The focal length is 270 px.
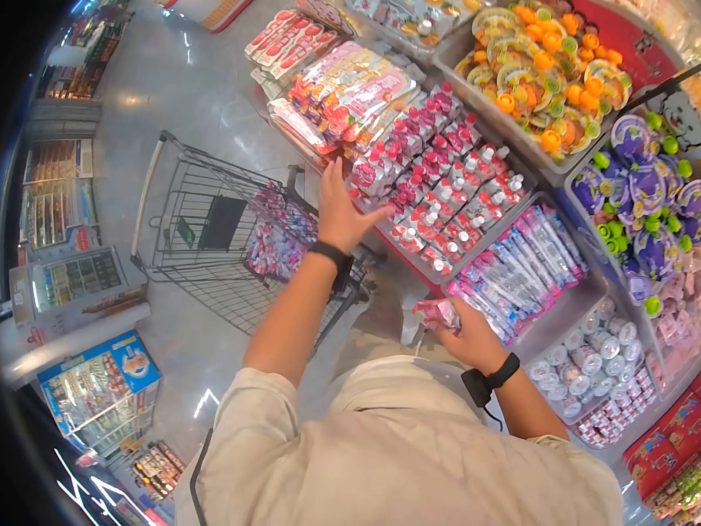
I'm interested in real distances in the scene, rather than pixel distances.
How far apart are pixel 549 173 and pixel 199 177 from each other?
0.966m

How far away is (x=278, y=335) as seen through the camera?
0.356m

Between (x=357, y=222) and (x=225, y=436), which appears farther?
(x=357, y=222)

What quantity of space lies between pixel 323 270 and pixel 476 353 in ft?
0.894

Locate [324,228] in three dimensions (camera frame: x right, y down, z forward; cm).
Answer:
(-4.3, -5.6, 44.5)

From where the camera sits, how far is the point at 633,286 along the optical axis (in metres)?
0.261

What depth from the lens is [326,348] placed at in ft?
4.968

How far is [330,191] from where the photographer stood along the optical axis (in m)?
0.443

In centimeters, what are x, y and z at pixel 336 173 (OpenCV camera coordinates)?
(-2.8, -15.3, 44.7)

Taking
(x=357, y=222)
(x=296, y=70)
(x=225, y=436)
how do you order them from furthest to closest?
(x=296, y=70) → (x=357, y=222) → (x=225, y=436)

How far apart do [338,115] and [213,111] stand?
171.0 cm

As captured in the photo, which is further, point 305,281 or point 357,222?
point 357,222

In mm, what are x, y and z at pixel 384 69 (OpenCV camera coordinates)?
(53, -398, 448)

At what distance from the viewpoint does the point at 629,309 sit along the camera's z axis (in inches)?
14.44

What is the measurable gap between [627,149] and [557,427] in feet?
1.589

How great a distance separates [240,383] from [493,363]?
362mm

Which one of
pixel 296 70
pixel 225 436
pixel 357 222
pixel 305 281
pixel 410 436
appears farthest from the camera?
pixel 296 70

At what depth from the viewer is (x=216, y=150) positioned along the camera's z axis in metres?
1.527

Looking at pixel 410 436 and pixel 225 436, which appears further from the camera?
pixel 410 436

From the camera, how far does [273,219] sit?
1.016 metres

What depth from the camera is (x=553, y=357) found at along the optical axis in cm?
46.1

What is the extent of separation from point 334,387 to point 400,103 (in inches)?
25.14

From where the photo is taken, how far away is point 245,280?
109.7 cm
